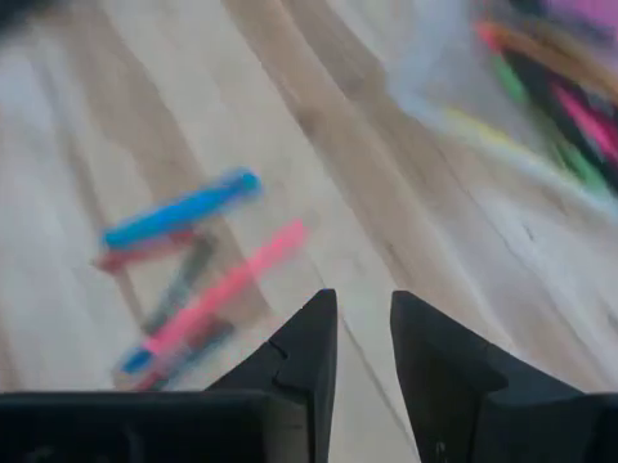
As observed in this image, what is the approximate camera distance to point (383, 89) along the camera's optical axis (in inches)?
12.77

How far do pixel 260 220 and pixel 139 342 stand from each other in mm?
131

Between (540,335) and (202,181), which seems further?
(202,181)

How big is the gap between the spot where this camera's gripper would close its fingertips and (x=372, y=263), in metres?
0.19

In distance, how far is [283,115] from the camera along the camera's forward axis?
0.34 meters

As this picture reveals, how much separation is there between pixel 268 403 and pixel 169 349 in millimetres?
305

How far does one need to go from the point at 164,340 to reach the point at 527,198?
27.9cm

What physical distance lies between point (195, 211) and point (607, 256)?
289 millimetres

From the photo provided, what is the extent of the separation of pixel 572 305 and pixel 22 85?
515 millimetres

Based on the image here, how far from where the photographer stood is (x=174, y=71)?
14.89 inches

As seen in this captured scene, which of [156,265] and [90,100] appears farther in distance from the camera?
[90,100]

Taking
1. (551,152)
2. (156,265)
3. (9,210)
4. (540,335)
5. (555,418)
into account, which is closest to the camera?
(555,418)

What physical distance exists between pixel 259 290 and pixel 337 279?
0.06m

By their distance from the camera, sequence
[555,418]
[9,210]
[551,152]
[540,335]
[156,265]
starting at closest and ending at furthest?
[555,418], [540,335], [551,152], [156,265], [9,210]

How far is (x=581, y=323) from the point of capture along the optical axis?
0.25 m

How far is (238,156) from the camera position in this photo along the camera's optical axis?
341 millimetres

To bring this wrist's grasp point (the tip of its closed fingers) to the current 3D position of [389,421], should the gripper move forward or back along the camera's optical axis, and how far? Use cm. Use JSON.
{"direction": "forward", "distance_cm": 15.9}

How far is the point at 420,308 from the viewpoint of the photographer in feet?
0.30

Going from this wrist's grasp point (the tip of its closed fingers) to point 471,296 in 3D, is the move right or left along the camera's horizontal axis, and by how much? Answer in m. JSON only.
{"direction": "right", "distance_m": 0.094}

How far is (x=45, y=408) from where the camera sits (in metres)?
0.04

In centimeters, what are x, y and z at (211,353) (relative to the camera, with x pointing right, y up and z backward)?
(-7.1, -8.9, -30.7)

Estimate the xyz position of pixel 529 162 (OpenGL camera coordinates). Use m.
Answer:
(0.148, 0.046, -0.274)

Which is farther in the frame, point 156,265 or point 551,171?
point 156,265

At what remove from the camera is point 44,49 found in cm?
42.6

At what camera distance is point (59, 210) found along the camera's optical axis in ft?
1.22

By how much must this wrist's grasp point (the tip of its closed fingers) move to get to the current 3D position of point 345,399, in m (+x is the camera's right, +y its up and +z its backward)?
(0.010, -0.093, -0.168)

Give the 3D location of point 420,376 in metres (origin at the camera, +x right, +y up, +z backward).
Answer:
(0.022, -0.029, -0.082)
